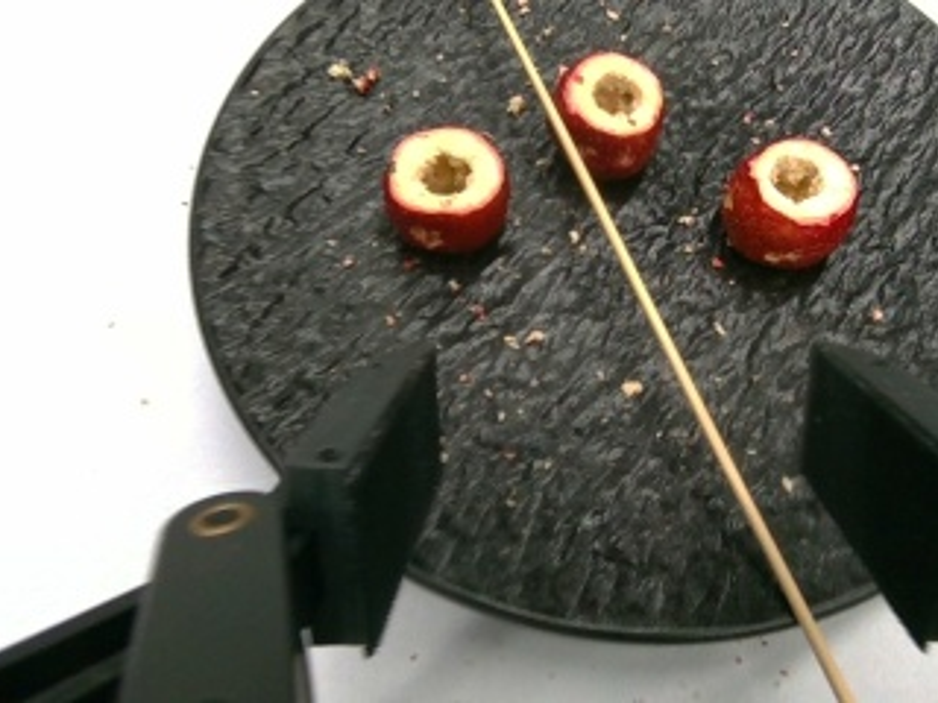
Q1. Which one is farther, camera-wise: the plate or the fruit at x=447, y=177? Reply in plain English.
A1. It would be the fruit.

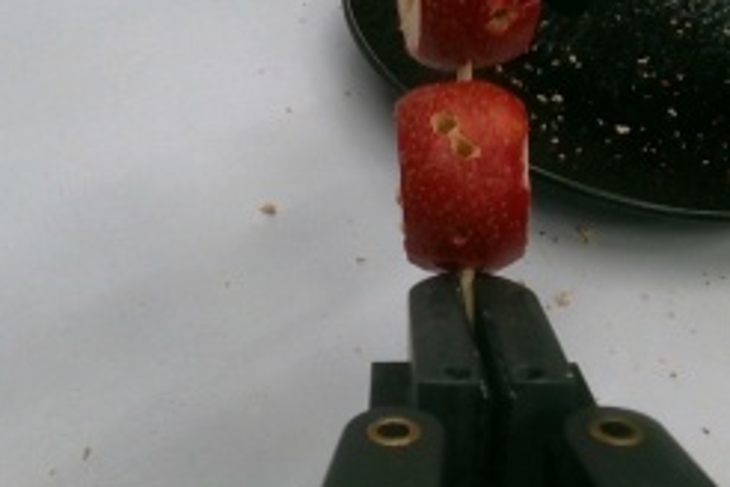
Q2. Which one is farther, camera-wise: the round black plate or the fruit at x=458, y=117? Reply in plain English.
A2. It would be the round black plate.

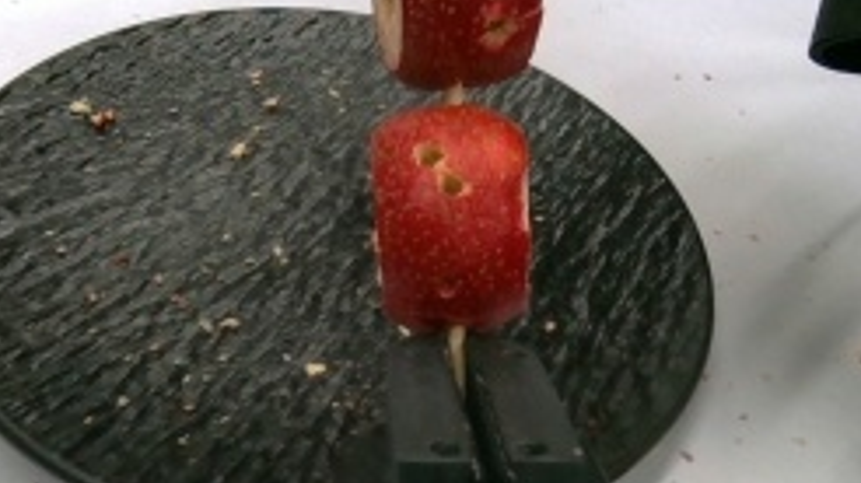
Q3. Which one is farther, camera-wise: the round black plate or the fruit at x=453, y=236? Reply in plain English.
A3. It would be the round black plate.

